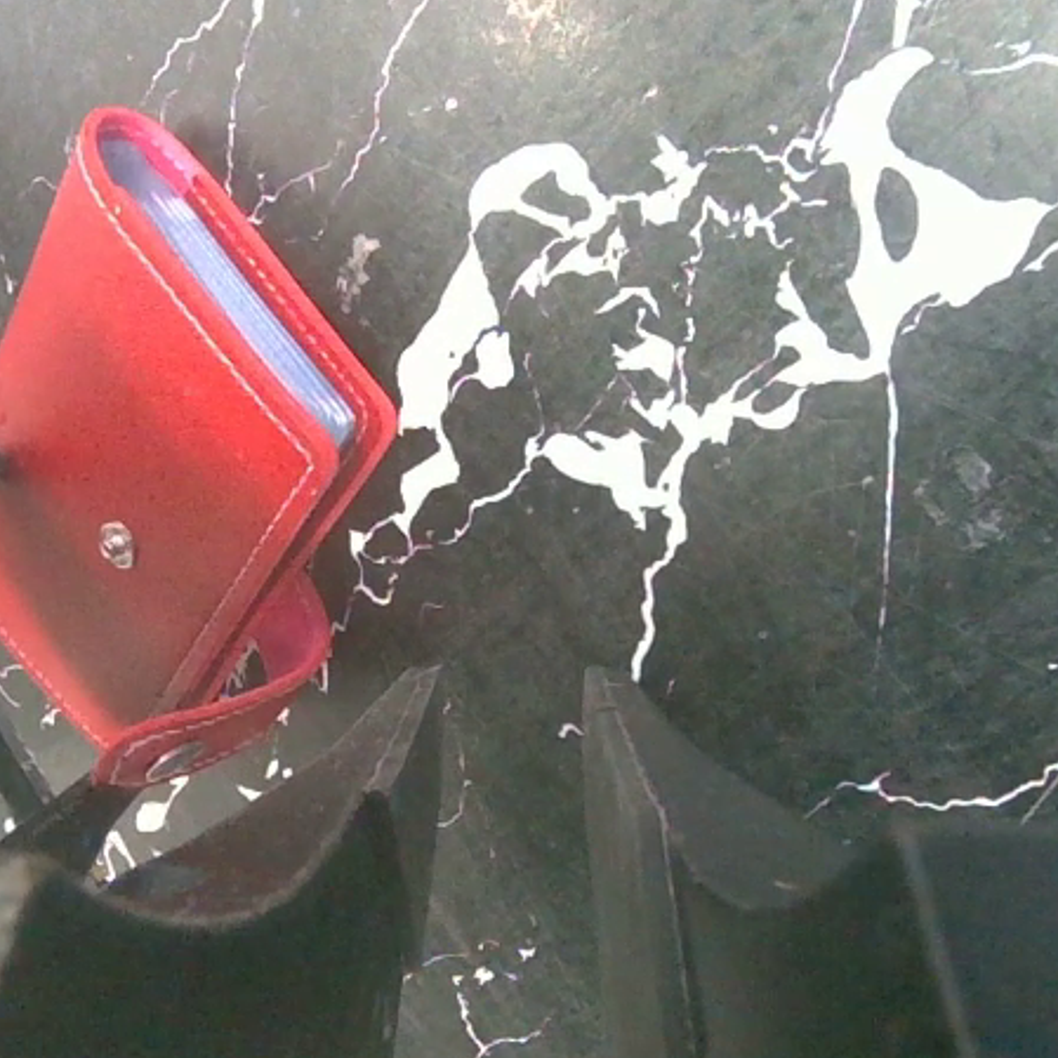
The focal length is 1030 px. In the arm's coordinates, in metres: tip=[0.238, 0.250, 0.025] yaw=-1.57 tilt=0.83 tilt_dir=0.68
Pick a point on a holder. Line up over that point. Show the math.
Holder: at (149, 500)
Where the gripper would land: (555, 663)
Error right in the image ≈ -0.068 m
Error up in the image ≈ 0.022 m
Image right, in the arm's axes = (cos(yaw), sin(yaw)) = (cos(-1.57), sin(-1.57)) = (0.001, -1.000)
Image up, in the arm's axes = (-sin(yaw), cos(yaw)) = (1.000, 0.001)
Move = error right × image right + error up × image up = -0.068 × (0.001, -1.000) + 0.022 × (1.000, 0.001) = (0.022, 0.068) m
Goal = tip + move = (0.238, 0.250) + (0.022, 0.068) = (0.260, 0.318) m
Length of the move = √(0.022² + 0.068²) = 0.071 m
Already lined up (within 0.02 m)? 0.071 ≥ 0.02, so no
